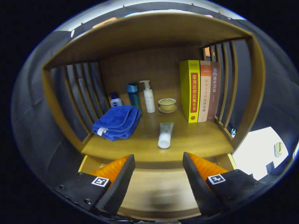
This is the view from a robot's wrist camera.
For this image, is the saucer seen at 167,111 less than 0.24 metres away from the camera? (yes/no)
No
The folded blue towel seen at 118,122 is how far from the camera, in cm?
Approx. 37.0 centimetres
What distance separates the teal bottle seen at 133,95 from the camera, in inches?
Approx. 18.9 inches
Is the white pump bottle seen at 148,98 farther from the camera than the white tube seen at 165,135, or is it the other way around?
The white pump bottle
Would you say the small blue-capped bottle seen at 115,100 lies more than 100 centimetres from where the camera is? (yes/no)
No
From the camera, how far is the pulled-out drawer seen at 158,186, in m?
Approx. 0.230 metres
